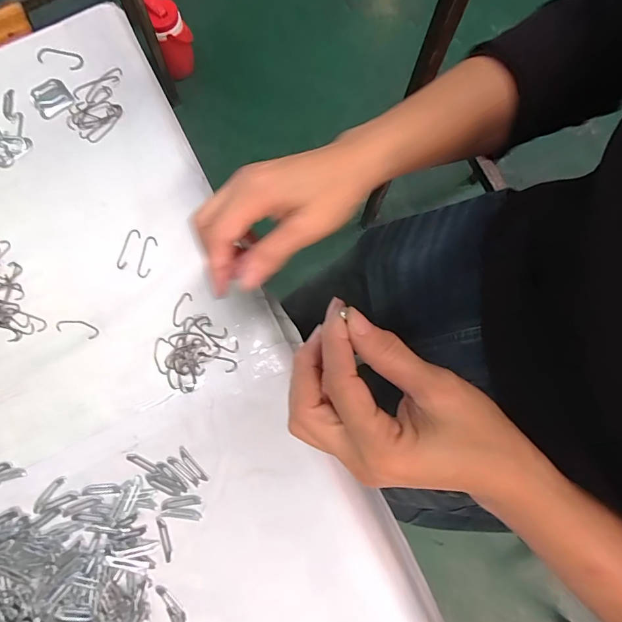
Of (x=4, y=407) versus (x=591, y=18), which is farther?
(x=4, y=407)

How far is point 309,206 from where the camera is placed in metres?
0.242

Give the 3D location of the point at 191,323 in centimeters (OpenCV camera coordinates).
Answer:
(-11.1, 1.2, 35.4)

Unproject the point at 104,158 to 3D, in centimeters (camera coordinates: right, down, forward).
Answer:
(-21.2, -15.5, 39.0)

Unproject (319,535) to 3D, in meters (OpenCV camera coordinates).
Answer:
(0.005, 0.185, 0.322)

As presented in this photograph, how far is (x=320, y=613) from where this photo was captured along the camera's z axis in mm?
308

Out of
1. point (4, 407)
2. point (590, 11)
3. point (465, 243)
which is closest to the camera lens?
point (590, 11)

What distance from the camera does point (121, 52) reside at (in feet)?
1.362

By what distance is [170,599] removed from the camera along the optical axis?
11.85 inches

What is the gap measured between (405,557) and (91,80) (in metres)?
0.554

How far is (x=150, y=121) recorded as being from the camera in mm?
399

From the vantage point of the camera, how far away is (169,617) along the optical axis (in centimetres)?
29.8

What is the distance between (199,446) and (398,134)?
28.4 centimetres

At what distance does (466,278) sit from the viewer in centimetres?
37.5

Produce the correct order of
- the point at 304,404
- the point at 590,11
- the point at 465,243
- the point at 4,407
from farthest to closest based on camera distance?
1. the point at 465,243
2. the point at 4,407
3. the point at 590,11
4. the point at 304,404

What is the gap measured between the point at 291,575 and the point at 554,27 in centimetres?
44.9

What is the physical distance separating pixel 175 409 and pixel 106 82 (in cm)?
34.7

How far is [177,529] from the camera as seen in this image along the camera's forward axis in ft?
1.025

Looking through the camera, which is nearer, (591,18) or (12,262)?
(591,18)

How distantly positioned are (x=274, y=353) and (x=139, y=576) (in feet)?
0.686

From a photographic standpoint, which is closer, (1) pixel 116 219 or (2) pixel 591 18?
(2) pixel 591 18

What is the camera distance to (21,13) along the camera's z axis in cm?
59.4

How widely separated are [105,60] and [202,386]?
14.32 inches
